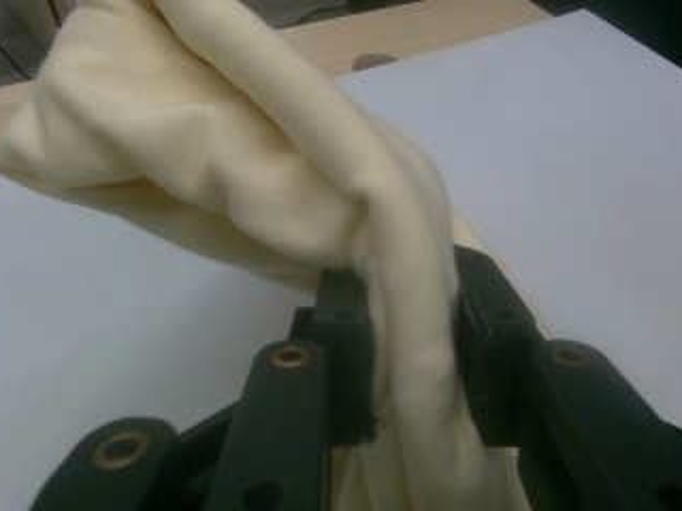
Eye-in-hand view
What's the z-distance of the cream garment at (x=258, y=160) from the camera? The camera is 88 mm from the cream garment at (x=258, y=160).
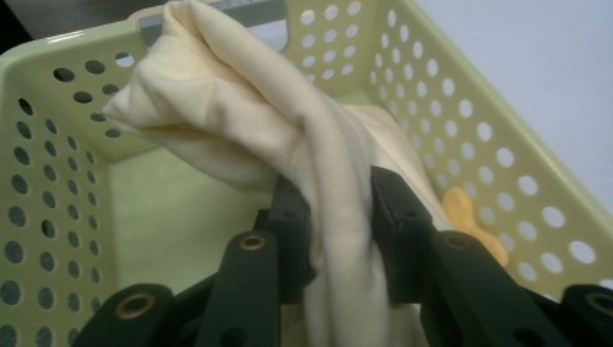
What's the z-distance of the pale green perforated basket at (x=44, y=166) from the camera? The camera is 147 mm from the pale green perforated basket at (x=44, y=166).
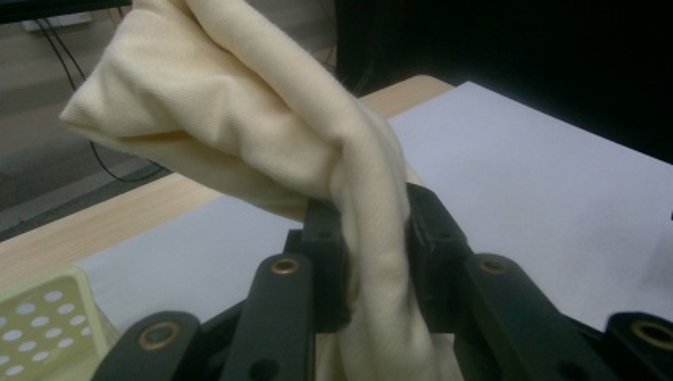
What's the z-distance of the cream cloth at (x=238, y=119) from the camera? The camera is 87 mm from the cream cloth at (x=238, y=119).
